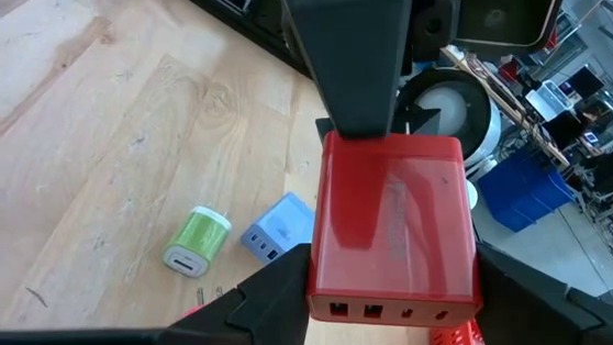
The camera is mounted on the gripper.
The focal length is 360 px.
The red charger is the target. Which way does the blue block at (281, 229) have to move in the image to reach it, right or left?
right
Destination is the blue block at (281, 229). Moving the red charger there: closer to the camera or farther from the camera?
farther
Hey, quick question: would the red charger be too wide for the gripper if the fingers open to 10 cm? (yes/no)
no
